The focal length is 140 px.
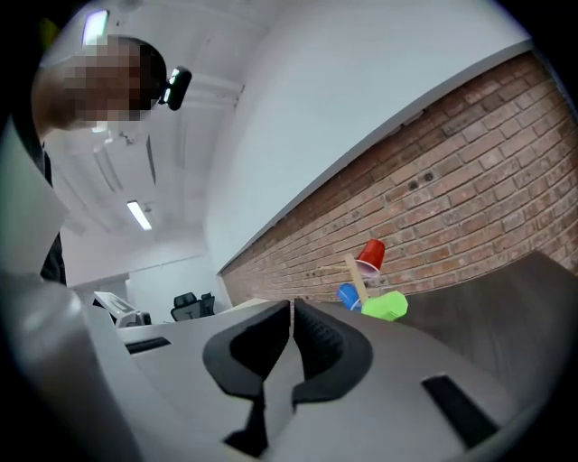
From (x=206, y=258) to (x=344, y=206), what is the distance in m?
4.187

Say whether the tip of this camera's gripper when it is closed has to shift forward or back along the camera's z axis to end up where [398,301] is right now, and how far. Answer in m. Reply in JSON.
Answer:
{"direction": "forward", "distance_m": 0.094}

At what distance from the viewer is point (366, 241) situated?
638 millimetres

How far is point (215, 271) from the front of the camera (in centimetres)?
347.1

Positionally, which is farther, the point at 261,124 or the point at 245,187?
the point at 245,187

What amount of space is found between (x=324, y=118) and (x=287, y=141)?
262 millimetres

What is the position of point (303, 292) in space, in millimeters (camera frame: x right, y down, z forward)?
(95, 487, 1069)

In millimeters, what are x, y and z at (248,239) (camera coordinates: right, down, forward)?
(-433, 58, 1317)

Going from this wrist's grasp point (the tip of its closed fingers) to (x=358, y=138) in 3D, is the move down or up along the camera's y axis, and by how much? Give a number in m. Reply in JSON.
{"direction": "up", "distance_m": 0.423}

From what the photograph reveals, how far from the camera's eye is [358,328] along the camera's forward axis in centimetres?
6.3

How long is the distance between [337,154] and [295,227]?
588 millimetres

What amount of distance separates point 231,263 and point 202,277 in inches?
70.57

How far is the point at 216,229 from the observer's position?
235.7cm

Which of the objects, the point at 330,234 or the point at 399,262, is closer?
the point at 399,262

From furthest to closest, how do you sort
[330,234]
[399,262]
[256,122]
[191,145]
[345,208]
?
1. [191,145]
2. [256,122]
3. [330,234]
4. [345,208]
5. [399,262]

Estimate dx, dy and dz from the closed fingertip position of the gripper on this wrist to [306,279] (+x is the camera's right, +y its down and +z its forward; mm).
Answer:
(116, 297, 906)

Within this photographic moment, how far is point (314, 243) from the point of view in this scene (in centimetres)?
89.4

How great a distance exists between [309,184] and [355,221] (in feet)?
0.992

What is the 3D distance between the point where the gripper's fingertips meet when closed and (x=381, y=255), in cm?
29.2

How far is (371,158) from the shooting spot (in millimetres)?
535

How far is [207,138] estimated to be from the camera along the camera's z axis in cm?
165.2

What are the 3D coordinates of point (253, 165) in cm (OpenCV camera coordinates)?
(-31.7, -55.5, 101.8)

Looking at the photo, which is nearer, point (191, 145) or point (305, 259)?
point (305, 259)

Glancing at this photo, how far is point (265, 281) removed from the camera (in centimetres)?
156.0

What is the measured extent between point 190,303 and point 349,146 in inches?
99.27

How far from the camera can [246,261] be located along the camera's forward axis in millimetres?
1892

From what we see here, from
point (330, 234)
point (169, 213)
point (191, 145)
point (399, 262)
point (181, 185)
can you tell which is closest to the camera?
point (399, 262)
